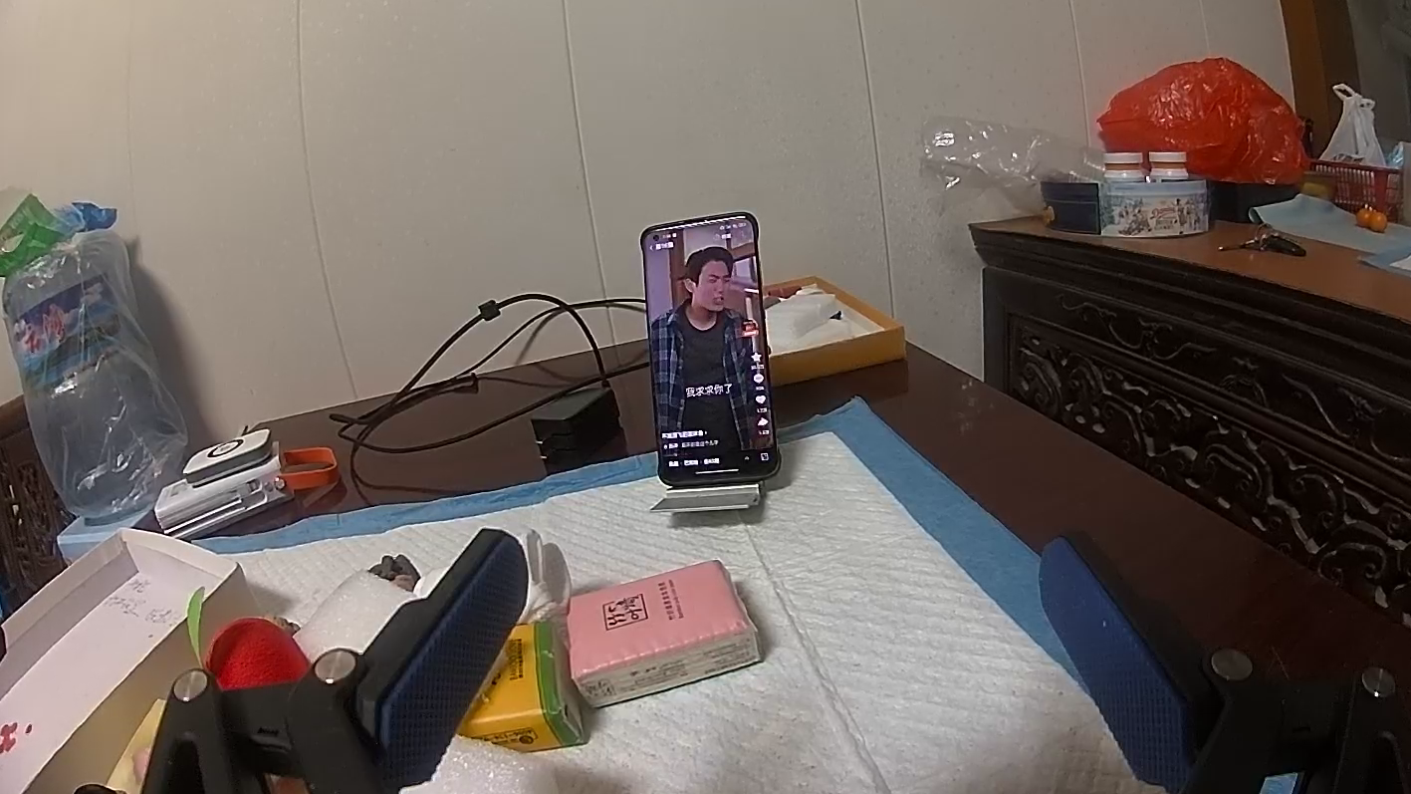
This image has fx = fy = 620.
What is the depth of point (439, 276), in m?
0.704
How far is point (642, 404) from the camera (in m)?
0.534
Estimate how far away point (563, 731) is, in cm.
18.1
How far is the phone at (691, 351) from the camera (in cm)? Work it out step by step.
True size ≈ 7.1 cm
Edge pixels: (650, 355), (766, 345)
Size in the image = sqrt((766 - 650)^2 + (355 - 345)^2) = 116 px
Distance from the camera = focal length * true size / size in the image = 620 * 7.1 / 116 = 37.9 cm
